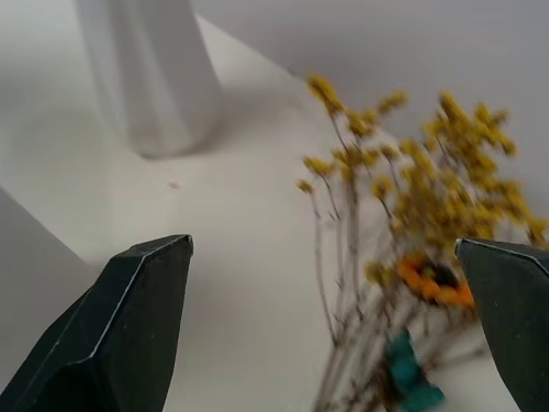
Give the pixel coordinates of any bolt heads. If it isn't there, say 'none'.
none
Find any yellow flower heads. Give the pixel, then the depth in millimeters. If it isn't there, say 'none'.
[425, 196], 202 millimeters
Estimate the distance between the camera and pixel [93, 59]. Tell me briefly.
Maybe 253 millimeters.
